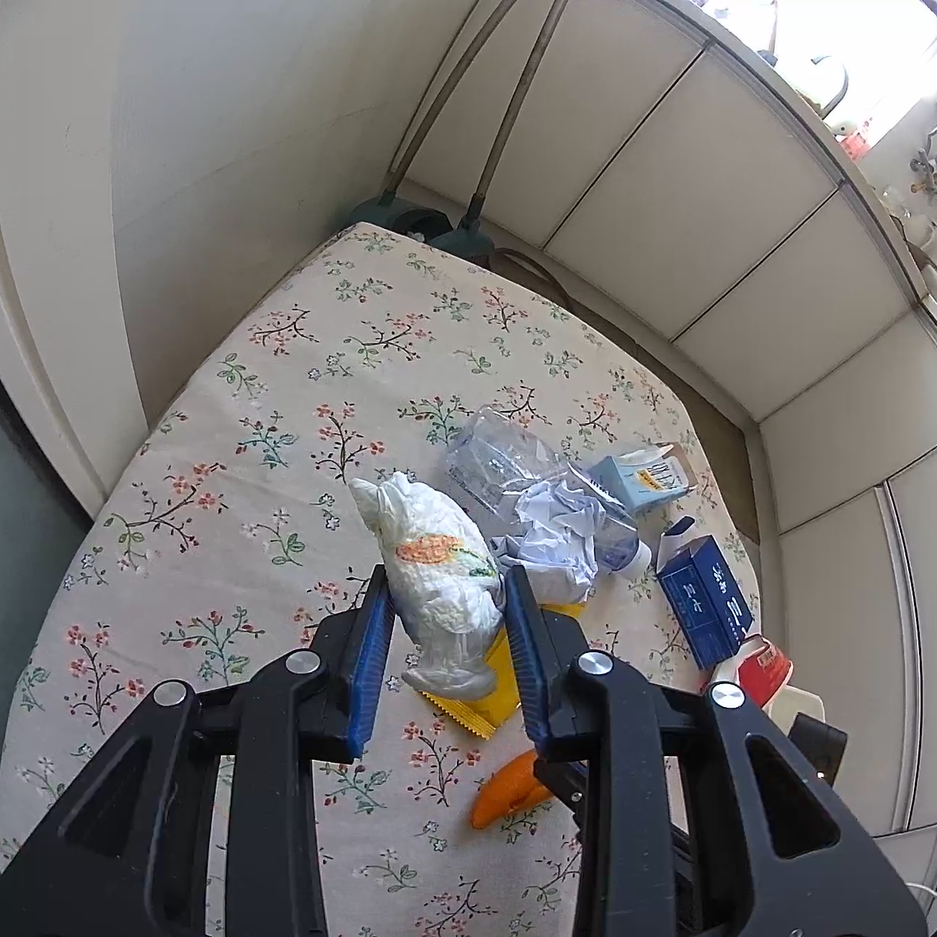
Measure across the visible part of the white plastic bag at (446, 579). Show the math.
True span ~ 2.7 cm
Opposite edges: (392, 595), (495, 566)
Span in pixels = sqrt((495 - 392)**2 + (595 - 566)**2) = 107 px
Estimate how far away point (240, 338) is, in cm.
29.3
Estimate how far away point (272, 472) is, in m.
0.258
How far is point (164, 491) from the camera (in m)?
0.223
